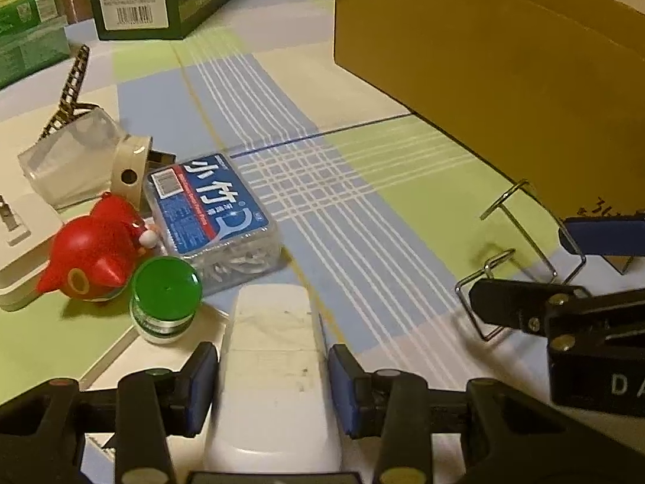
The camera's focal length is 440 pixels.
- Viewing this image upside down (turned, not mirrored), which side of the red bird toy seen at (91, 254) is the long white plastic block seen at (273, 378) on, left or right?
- Left
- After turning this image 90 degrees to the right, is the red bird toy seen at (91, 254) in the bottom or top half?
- Top
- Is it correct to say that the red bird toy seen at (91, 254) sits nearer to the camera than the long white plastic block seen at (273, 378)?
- No
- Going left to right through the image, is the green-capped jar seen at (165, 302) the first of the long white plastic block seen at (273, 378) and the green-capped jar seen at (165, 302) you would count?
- Yes
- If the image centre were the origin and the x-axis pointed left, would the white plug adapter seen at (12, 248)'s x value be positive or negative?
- Positive
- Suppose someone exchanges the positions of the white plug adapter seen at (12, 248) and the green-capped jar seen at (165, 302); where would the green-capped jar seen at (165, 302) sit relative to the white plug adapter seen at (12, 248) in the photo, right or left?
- Left
